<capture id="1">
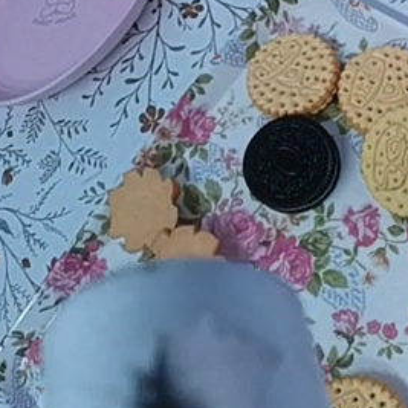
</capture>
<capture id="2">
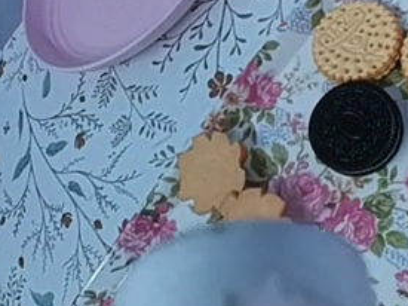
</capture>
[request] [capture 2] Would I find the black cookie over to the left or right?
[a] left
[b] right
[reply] b
